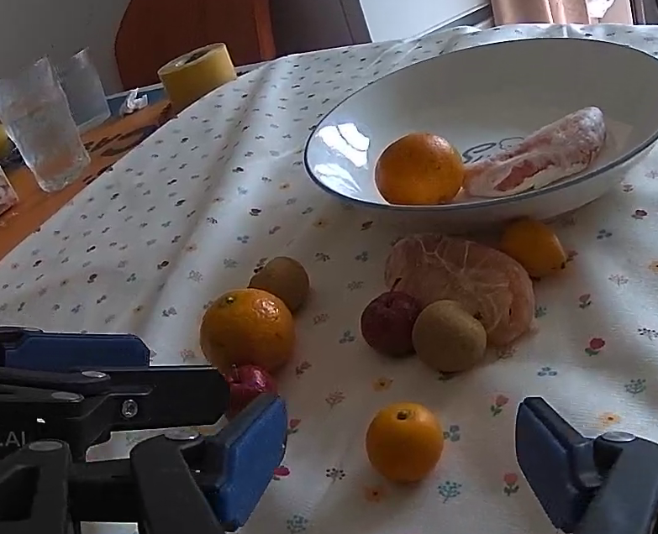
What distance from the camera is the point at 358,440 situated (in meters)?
0.22

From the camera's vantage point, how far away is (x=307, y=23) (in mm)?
1188

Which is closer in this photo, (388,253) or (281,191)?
(388,253)

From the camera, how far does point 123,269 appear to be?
1.269 feet

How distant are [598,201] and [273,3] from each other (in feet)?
3.69

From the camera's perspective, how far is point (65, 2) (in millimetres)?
1257

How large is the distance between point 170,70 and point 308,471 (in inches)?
21.32

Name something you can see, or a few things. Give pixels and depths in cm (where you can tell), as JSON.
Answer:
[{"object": "small red apple", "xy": [252, 379]}, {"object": "white plate", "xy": [466, 96], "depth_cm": 39.1}, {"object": "small orange", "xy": [405, 442], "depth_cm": 18.9}]

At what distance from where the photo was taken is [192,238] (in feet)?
1.18

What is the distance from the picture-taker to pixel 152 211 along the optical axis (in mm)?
448

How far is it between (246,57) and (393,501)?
42.87 inches

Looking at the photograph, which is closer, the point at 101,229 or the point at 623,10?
the point at 101,229

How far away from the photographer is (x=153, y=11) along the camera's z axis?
129.6cm

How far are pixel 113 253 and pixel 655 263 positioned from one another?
33.1 centimetres

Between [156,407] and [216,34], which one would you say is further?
[216,34]

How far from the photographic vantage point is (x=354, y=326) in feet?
0.89

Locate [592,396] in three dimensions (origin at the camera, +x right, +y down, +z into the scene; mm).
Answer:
(89, 45, 196)

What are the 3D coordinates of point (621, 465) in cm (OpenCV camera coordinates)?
(4.2, 2.9, 8.1)
